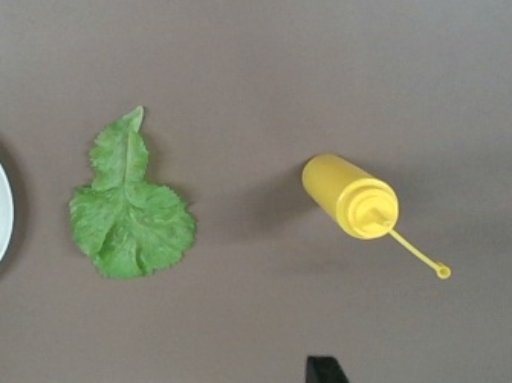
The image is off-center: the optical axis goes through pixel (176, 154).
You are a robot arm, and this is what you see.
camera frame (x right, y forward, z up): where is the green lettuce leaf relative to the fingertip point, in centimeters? (-3.1, 41.6, -0.9)
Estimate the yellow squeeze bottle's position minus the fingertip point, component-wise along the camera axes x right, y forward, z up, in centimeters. (14.6, 27.4, 2.7)
